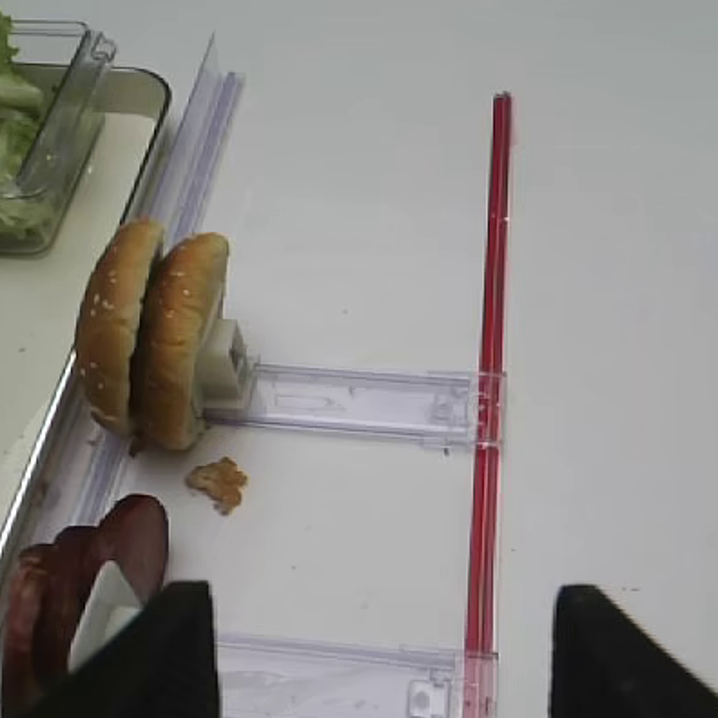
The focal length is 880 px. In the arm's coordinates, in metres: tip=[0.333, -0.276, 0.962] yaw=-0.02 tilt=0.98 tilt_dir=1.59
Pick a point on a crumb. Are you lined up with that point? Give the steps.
Crumb: pixel (220, 483)
Going straight down, the gripper lands: below the image
Error right in the image ≈ -0.077 m
Error up in the image ≈ 0.142 m
Image right, in the arm's axes = (cos(yaw), sin(yaw)) = (cos(-0.02), sin(-0.02)) = (1.000, -0.020)
Image up, in the arm's axes = (-sin(yaw), cos(yaw)) = (0.020, 1.000)
Move = error right × image right + error up × image up = -0.077 × (1.000, -0.020) + 0.142 × (0.020, 1.000) = (-0.074, 0.144) m
New position = tip + move = (0.333, -0.276) + (-0.074, 0.144) = (0.259, -0.132) m
Distance to move = √((-0.074)² + 0.144²) = 0.162 m
Lined up (within 0.02 m)? 0.162 ≥ 0.02, so no
